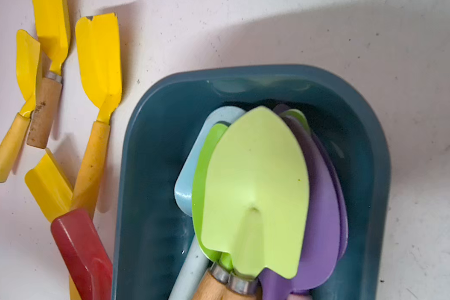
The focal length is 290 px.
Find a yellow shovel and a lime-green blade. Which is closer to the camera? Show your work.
Yellow shovel: at (96, 32), depth ≈ 29.6 cm
Lime-green blade: at (255, 199), depth ≈ 18.5 cm
Depths: 18.5 < 29.6
Closer: lime-green blade
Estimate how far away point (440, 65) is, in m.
0.160
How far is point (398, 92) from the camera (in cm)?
17.1
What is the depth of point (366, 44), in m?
0.180
